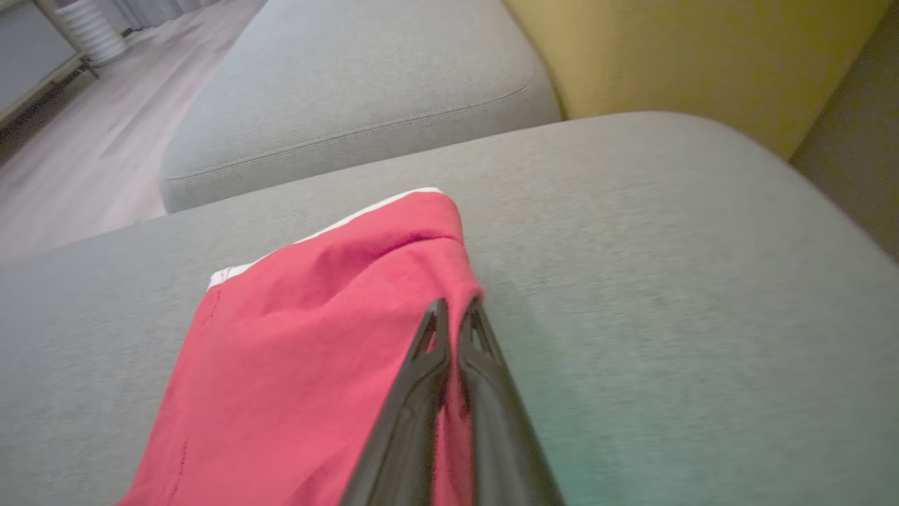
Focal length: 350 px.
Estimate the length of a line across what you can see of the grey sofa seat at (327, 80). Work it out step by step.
Physical size ≈ 49.8 cm
Opposite edges: (187, 114), (522, 34)
Size in the image = √((522 − 187)² + (114 − 34)²) = 344 px
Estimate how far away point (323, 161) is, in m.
0.430
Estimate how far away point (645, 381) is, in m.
0.156
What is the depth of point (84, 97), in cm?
189.7
